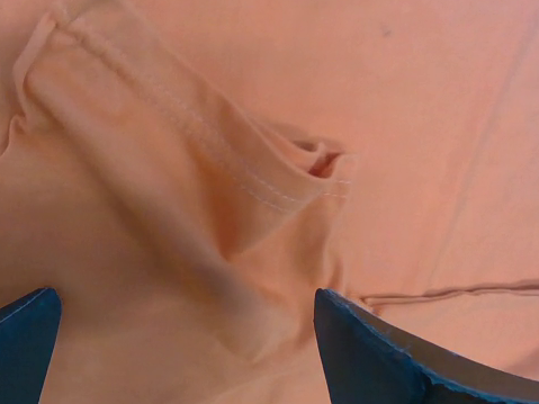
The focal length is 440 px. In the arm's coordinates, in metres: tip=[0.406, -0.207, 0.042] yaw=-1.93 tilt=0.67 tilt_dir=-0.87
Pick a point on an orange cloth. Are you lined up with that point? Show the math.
Orange cloth: pixel (47, 131)
Going straight down, the gripper lands at: (162, 271)
Offset right in the picture ≈ -0.039 m
Offset up in the picture ≈ 0.055 m
Picture right, in the arm's axes = (cos(yaw), sin(yaw)) = (cos(-1.93), sin(-1.93)) = (-0.352, -0.936)
Picture up, in the arm's axes = (-sin(yaw), cos(yaw)) = (0.936, -0.352)
Move = offset right × picture right + offset up × picture up = -0.039 × (-0.352, -0.936) + 0.055 × (0.936, -0.352) = (0.065, 0.017) m
Target = tip + move = (0.406, -0.207) + (0.065, 0.017) = (0.471, -0.190) m
Length of the move = √(0.065² + 0.017²) = 0.067 m
Lined up (within 0.02 m)? 0.067 ≥ 0.02, so no
